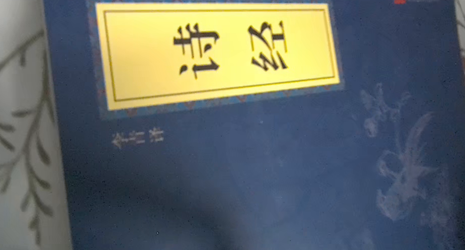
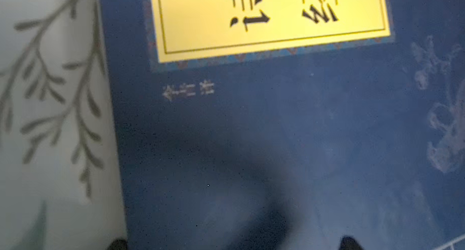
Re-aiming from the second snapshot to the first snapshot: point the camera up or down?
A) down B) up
B) up
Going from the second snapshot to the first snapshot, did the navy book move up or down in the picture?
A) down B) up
A) down
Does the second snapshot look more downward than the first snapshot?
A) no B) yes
B) yes
